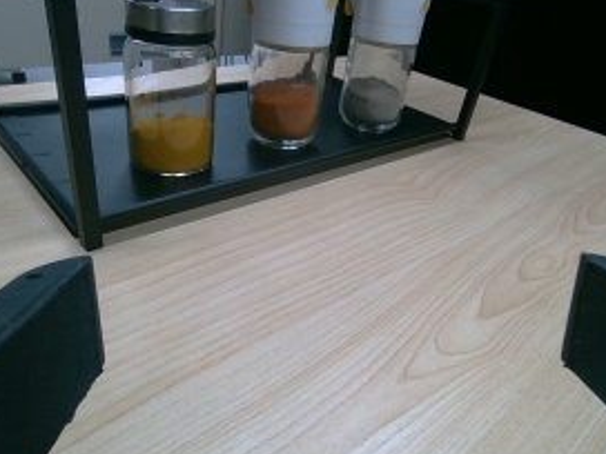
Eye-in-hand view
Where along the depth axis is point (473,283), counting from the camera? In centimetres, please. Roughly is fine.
Approximately 33 centimeters.
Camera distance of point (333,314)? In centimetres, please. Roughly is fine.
About 28 centimeters from the camera.
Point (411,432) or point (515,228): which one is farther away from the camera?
Point (515,228).
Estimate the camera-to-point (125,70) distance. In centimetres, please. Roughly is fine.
Somewhere near 35 centimeters.
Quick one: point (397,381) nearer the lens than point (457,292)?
yes
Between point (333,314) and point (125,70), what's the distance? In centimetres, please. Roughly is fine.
Approximately 23 centimeters.
